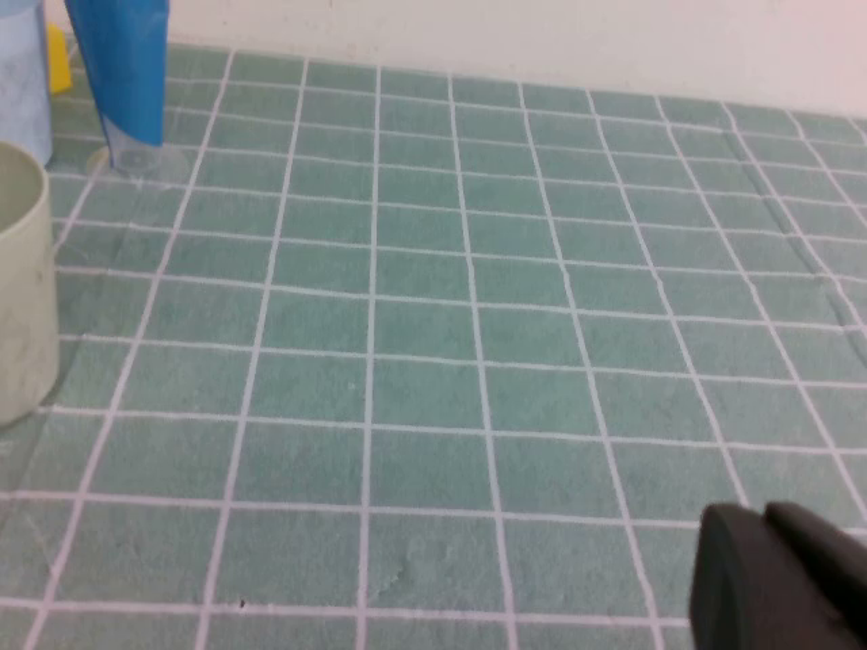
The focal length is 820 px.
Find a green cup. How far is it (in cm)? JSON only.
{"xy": [23, 285], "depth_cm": 27.0}
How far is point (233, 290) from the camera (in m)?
0.38
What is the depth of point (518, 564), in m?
0.29
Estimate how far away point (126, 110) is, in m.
0.41
